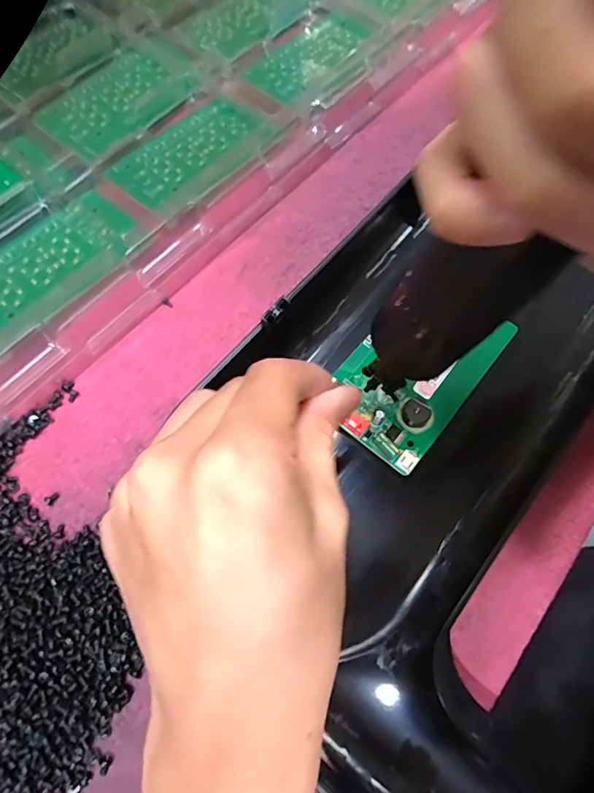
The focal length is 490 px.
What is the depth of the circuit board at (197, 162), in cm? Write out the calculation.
Edge pixels: (130, 196), (250, 113)
True span ~ 8.9 cm
Span in pixels = sqrt((250 - 130)**2 + (196 - 113)**2) = 146 px
Distance = focal length * true span / span in pixels = 490 * 8.9 / 146 = 29.9 cm
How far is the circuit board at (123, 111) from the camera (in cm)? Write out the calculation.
Edge pixels: (59, 141), (168, 67)
True span ~ 8.5 cm
Span in pixels = sqrt((168 - 59)**2 + (141 - 67)**2) = 132 px
Distance = focal length * true span / span in pixels = 490 * 8.5 / 132 = 31.6 cm
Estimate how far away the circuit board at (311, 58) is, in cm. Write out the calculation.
Edge pixels: (263, 91), (356, 25)
True span ~ 8.0 cm
Span in pixels = sqrt((356 - 263)**2 + (91 - 25)**2) = 114 px
Distance = focal length * true span / span in pixels = 490 * 8.0 / 114 = 34.4 cm
